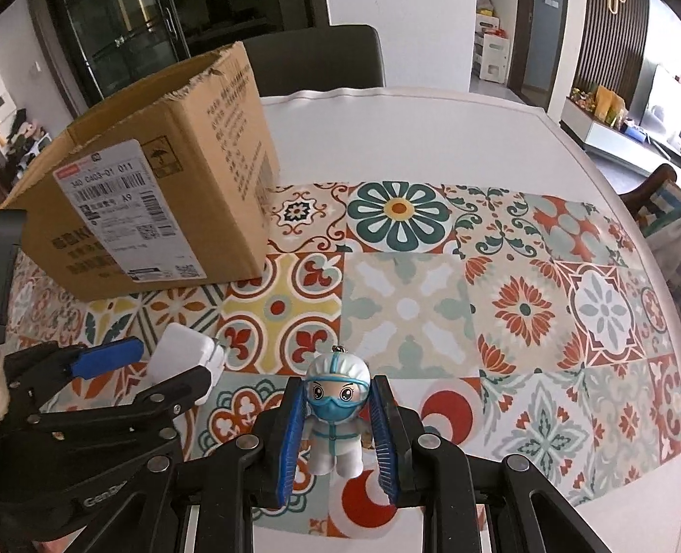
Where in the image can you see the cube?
(185, 351)

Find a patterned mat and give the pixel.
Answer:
(501,291)

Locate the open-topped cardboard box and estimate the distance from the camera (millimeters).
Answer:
(162, 208), 154 millimeters

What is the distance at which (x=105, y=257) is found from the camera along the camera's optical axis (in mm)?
181

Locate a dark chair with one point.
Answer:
(312,57)

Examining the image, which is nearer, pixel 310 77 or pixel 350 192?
pixel 350 192

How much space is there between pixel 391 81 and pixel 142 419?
4.720ft

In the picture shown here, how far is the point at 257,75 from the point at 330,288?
63.5 centimetres

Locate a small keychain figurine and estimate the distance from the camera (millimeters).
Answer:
[337,411], 97 millimeters

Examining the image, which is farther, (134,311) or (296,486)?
(134,311)

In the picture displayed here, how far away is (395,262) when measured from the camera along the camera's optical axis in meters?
0.226

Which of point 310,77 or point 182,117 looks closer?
point 182,117

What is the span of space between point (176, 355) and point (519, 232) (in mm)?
291

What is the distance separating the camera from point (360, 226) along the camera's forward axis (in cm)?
25.0

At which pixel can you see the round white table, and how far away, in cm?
[429,135], 34.1 cm

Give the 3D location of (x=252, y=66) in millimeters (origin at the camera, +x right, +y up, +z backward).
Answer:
(-203, 508, -560)

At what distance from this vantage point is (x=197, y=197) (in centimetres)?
15.2

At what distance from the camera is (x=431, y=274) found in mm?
217

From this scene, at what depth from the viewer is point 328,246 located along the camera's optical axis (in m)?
0.241

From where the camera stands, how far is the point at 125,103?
0.664 ft

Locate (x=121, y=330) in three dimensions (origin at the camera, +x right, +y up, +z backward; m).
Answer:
(-0.197, -0.043, -0.213)

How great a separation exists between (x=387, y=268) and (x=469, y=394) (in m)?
0.109

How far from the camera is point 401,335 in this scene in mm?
191
